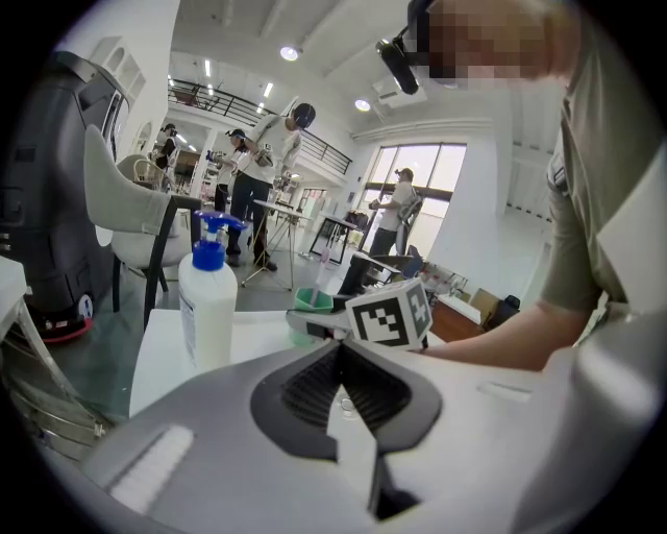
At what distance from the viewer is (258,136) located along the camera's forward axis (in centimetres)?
102.1

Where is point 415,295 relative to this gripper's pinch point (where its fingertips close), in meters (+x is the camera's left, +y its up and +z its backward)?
(-0.078, 0.020, -0.051)

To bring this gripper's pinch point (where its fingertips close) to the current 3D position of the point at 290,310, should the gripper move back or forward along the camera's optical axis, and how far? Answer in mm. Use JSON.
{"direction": "forward", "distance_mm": 127}

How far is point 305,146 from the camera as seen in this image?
4.904 metres

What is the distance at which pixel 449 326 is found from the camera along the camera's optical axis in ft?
3.904

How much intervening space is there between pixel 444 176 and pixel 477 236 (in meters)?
2.028

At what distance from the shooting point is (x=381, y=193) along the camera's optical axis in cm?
516.9

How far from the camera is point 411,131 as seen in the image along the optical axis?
13.127 ft

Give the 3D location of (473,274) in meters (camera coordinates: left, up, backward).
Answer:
(-2.880, -0.201, -2.705)

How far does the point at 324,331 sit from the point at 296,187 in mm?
7234

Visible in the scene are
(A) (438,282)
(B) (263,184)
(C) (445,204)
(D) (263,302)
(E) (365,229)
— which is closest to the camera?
(D) (263,302)

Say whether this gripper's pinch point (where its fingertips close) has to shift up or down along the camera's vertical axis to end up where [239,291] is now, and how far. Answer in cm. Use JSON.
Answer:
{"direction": "down", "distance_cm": 14.7}

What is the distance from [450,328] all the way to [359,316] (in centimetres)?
151.2

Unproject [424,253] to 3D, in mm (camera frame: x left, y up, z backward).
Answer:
(-2345, 304, -3890)

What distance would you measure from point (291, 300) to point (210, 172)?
216.17 inches

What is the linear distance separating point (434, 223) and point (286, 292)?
416.4 cm

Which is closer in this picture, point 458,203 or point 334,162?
point 458,203

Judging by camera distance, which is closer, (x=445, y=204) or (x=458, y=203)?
(x=458, y=203)

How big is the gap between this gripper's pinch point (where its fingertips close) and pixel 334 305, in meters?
0.180

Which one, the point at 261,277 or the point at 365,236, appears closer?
the point at 261,277

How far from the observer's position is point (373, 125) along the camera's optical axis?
4924 mm

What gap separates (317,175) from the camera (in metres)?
5.760

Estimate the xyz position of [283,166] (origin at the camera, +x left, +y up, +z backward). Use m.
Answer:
(0.490, 0.917, -1.275)

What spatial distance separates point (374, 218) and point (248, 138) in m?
4.839

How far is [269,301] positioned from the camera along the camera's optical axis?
3.683 ft

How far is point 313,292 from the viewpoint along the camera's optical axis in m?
0.288

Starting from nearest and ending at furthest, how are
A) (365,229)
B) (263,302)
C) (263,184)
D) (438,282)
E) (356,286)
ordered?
(356,286) → (263,302) → (263,184) → (438,282) → (365,229)
